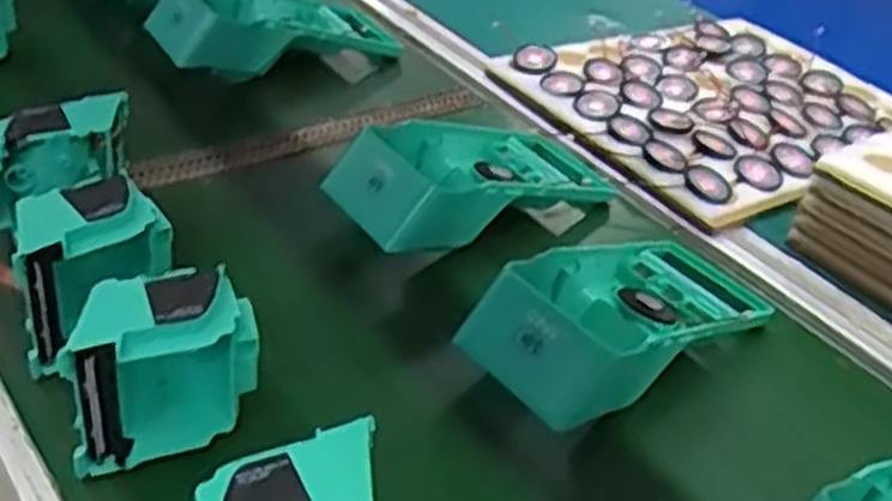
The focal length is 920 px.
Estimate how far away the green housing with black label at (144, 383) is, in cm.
39.6
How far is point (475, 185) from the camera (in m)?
0.558
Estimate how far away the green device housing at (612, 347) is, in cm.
49.1
